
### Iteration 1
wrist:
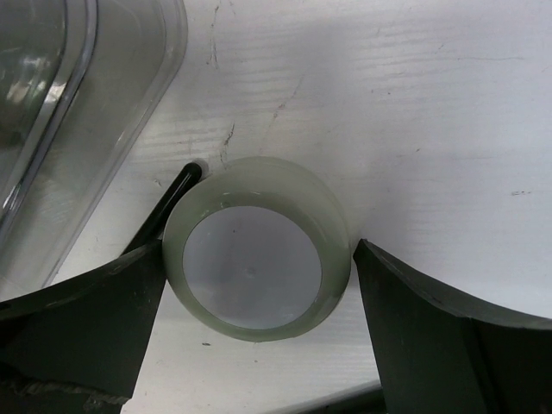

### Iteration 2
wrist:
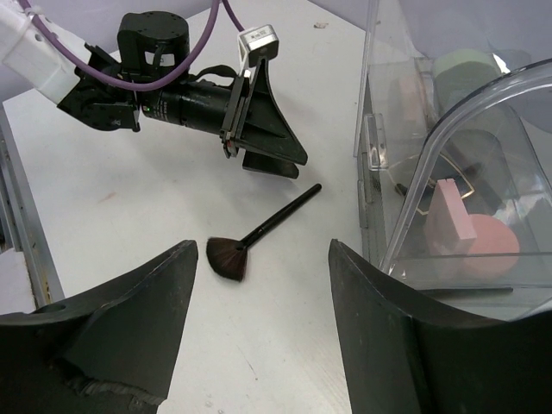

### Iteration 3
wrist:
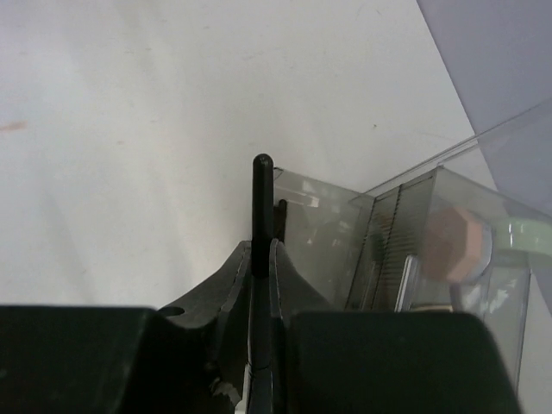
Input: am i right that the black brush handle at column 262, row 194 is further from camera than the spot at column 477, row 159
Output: nope
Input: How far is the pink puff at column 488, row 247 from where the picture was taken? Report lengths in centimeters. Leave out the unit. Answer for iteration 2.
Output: 28.7
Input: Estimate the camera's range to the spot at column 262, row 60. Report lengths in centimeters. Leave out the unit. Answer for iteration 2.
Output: 36.4
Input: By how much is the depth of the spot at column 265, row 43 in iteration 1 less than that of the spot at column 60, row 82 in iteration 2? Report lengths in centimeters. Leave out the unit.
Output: 23.9
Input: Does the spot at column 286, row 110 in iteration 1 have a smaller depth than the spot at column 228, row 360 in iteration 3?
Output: nope
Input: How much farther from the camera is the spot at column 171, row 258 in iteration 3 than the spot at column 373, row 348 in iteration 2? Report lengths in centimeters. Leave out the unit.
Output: 28.1
